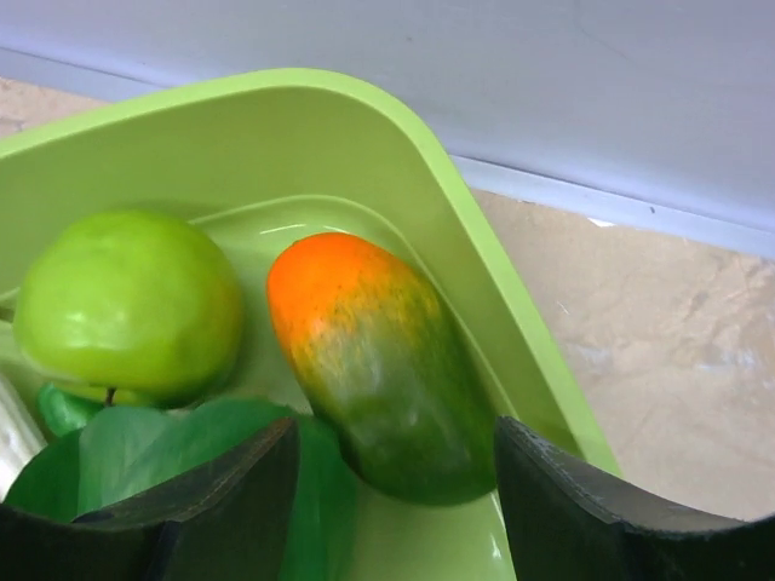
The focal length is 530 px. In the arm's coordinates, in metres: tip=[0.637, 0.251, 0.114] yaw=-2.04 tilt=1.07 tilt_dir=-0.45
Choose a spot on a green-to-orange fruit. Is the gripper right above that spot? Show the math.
Green-to-orange fruit: at (373, 347)
Spot straight below the gripper: (397, 434)
Gap right in the picture: about -0.007 m
Gap up in the picture: about 0.028 m
Picture right, in the arm's axes = (cos(yaw), sin(yaw)) = (cos(-2.04), sin(-2.04)) = (-0.452, -0.892)
Picture up, in the arm's axes = (-sin(yaw), cos(yaw)) = (0.892, -0.452)
Move = gap right * picture right + gap up * picture up = -0.007 * (-0.452, -0.892) + 0.028 * (0.892, -0.452) = (0.028, -0.006) m
Goal = tip + move = (0.637, 0.251) + (0.028, -0.006) = (0.665, 0.245) m
Length of the move = sqrt(0.028^2 + (-0.006)^2) = 0.029 m
Lined up (within 0.02 m)? 0.029 >= 0.02, so no
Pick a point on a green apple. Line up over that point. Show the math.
Green apple: at (127, 326)
Spot straight below the gripper: (397, 434)
Gap right in the picture: about -0.088 m
Gap up in the picture: about 0.034 m
Picture right, in the arm's axes = (cos(yaw), sin(yaw)) = (cos(-2.04), sin(-2.04)) = (-0.452, -0.892)
Picture up, in the arm's axes = (-sin(yaw), cos(yaw)) = (0.892, -0.452)
Move = gap right * picture right + gap up * picture up = -0.088 * (-0.452, -0.892) + 0.034 * (0.892, -0.452) = (0.070, 0.063) m
Goal = tip + move = (0.637, 0.251) + (0.070, 0.063) = (0.707, 0.314) m
Length of the move = sqrt(0.070^2 + 0.063^2) = 0.094 m
Lined up already (within 0.02 m)? 0.094 >= 0.02, so no
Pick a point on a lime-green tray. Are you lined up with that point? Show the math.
Lime-green tray: at (281, 154)
Spot straight below the gripper: (397, 434)
Gap right in the picture: about -0.048 m
Gap up in the picture: about 0.115 m
Picture right, in the arm's axes = (cos(yaw), sin(yaw)) = (cos(-2.04), sin(-2.04)) = (-0.452, -0.892)
Picture up, in the arm's axes = (-sin(yaw), cos(yaw)) = (0.892, -0.452)
Move = gap right * picture right + gap up * picture up = -0.048 * (-0.452, -0.892) + 0.115 * (0.892, -0.452) = (0.124, -0.009) m
Goal = tip + move = (0.637, 0.251) + (0.124, -0.009) = (0.761, 0.242) m
Length of the move = sqrt(0.124^2 + (-0.009)^2) = 0.124 m
Lined up (within 0.02 m)? 0.124 >= 0.02, so no
